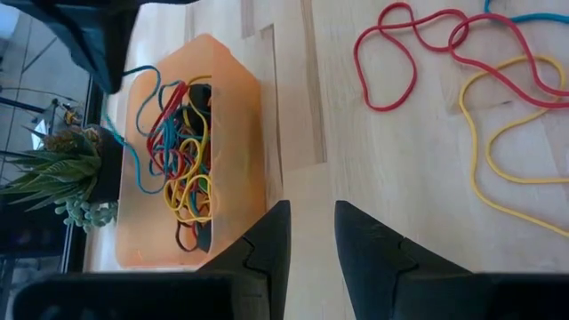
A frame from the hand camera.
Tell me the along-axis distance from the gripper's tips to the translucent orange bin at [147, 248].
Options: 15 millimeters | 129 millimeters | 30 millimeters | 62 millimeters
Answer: 129 millimeters
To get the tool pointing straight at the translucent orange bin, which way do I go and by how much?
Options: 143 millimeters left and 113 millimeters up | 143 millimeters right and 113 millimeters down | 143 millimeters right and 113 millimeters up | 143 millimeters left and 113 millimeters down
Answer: 143 millimeters left and 113 millimeters down
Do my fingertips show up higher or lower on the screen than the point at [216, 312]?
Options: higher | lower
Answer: higher
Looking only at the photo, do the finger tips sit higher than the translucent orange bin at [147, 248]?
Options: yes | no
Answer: yes
